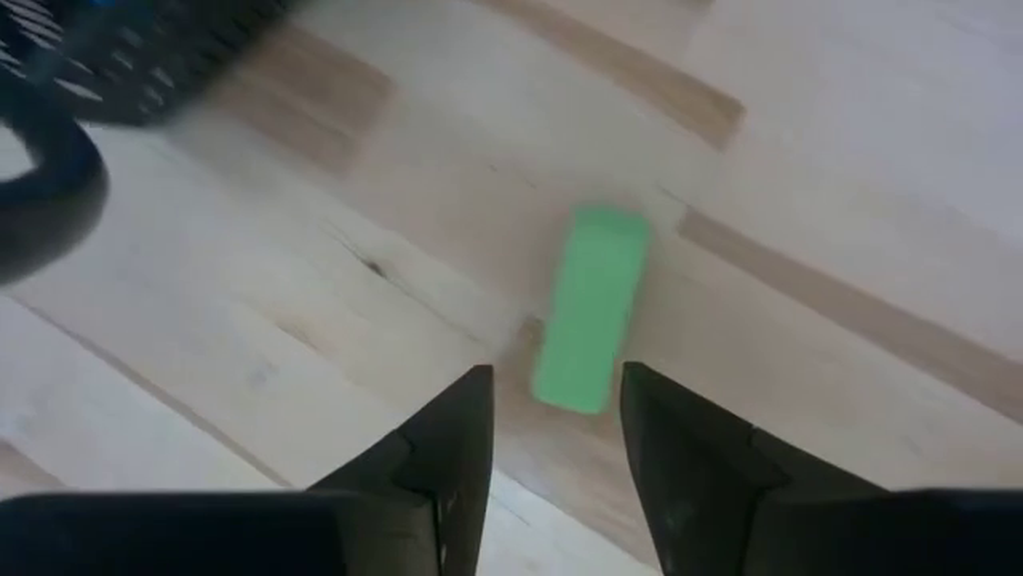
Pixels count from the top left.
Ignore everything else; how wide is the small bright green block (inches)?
It measures about 0.9 inches.
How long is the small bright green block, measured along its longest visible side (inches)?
Maybe 2.4 inches.
